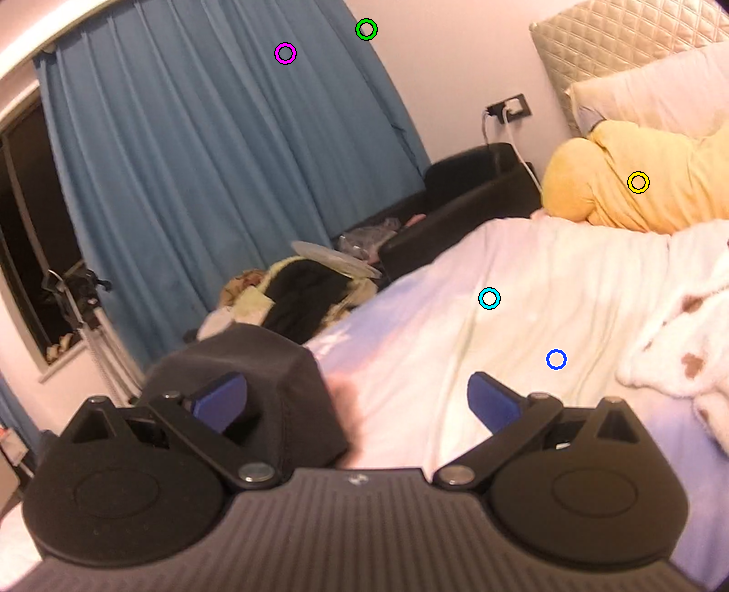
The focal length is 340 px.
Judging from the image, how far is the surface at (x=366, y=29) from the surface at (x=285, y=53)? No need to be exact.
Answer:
455 mm
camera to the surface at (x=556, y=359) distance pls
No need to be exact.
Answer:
286 mm
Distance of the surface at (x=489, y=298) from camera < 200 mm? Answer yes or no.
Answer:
no
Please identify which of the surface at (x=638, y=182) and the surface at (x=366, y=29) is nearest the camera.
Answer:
the surface at (x=638, y=182)
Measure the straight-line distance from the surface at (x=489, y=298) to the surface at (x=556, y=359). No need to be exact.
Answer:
150 mm
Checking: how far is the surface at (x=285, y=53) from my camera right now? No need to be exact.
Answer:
1323 mm
